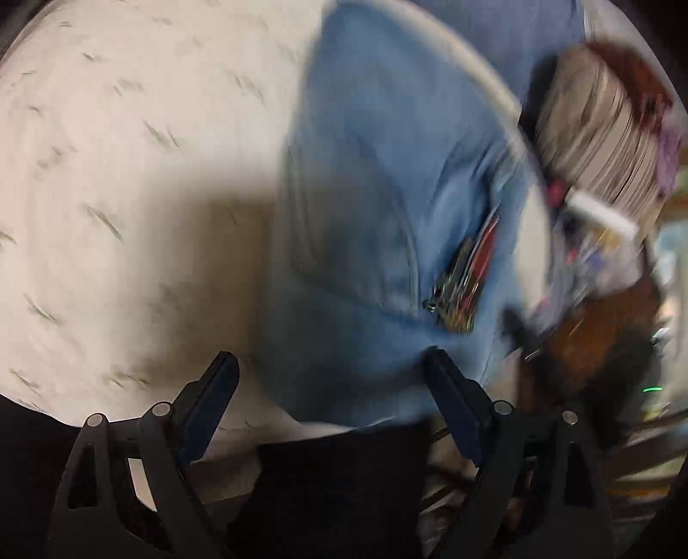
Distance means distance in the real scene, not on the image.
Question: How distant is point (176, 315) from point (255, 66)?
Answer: 15 cm

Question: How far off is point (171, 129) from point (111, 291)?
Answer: 9 cm

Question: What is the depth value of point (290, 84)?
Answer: 13 cm

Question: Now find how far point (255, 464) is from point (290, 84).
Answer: 23 cm

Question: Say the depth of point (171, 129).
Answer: 10 cm

